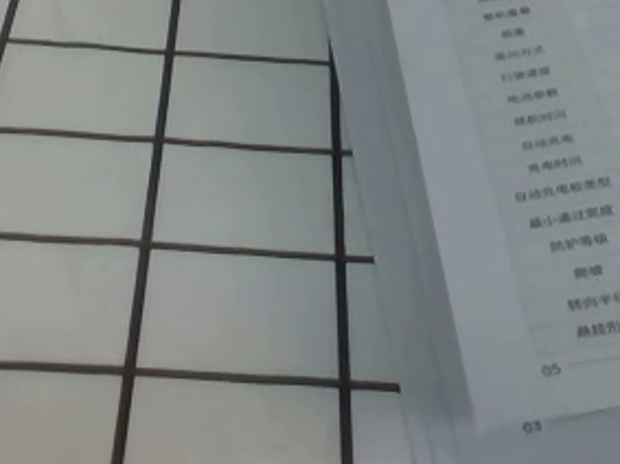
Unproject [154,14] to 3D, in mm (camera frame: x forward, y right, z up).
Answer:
(375, -45, 63)

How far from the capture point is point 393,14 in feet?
1.139

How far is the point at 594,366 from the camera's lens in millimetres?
269

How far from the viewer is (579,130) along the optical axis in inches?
12.13

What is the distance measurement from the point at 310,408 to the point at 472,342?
38 millimetres

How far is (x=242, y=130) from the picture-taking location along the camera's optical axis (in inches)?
13.58

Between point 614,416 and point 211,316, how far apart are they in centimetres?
9.1

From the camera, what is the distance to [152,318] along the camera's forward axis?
299 millimetres

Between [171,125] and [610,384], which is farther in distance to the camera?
[171,125]

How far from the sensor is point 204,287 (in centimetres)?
30.7

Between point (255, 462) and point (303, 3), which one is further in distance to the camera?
point (303, 3)

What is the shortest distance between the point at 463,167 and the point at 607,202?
0.034m

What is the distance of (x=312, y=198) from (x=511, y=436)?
0.270 ft

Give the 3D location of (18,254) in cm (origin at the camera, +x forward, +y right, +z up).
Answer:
(30.9, -6.8, -0.5)

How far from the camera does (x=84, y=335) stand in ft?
0.966

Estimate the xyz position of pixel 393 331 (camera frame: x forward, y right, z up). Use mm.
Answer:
(302, 19, -23)

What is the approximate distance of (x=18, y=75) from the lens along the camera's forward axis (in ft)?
1.153

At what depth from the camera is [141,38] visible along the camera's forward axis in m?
0.367

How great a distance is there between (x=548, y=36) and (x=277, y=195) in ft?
0.261

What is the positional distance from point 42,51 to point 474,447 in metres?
0.163
